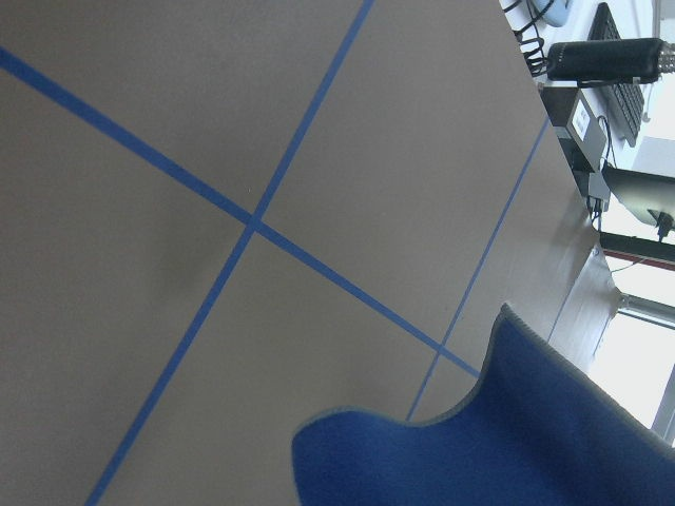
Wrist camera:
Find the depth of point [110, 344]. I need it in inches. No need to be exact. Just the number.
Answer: 14
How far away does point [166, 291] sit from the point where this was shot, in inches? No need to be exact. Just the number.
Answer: 15
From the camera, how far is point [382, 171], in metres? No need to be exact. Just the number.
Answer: 0.52
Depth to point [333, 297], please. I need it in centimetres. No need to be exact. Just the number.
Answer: 51
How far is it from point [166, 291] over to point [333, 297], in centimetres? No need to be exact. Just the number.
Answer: 19
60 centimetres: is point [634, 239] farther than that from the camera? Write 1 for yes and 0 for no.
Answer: 1
